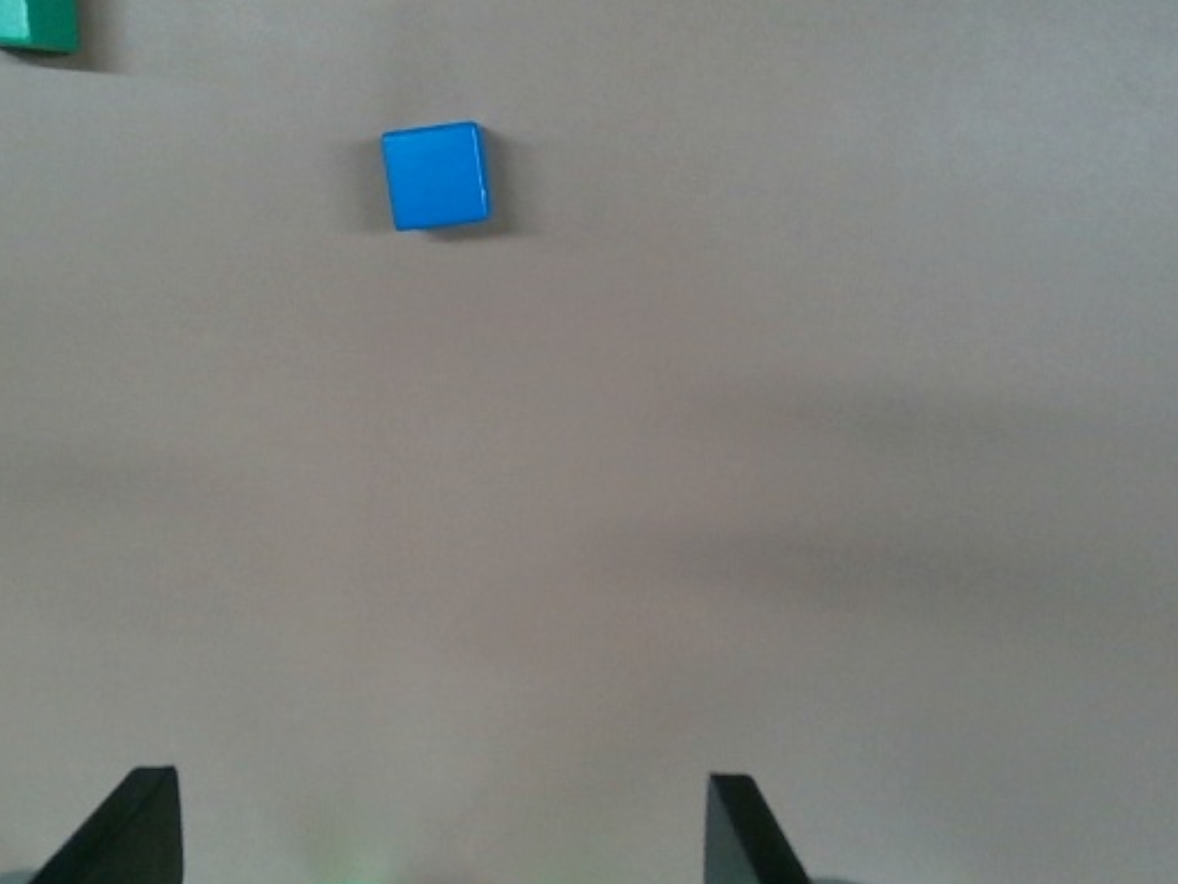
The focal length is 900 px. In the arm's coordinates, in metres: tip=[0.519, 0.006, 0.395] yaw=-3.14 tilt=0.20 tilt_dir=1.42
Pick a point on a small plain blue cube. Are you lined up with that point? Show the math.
Small plain blue cube: pixel (431, 163)
Spot straight below the gripper: (508, 363)
Gap right in the image ≈ -0.038 m
Gap up in the image ≈ 0.115 m
Image right, in the arm's axes = (cos(yaw), sin(yaw)) = (cos(-3.14), sin(-3.14)) = (-1.000, -0.002)
Image up, in the arm's axes = (-sin(yaw), cos(yaw)) = (0.002, -1.000)
Move = gap right · image right + gap up · image up = -0.038 · (-1.000, -0.002) + 0.115 · (0.002, -1.000) = (0.038, -0.115) m
Goal = tip + move = (0.519, 0.006) + (0.038, -0.115) = (0.557, -0.109) m
Distance to move = √(0.038² + (-0.115)²) = 0.121 m
Lined up (within 0.02 m)? 0.121 ≥ 0.02, so no
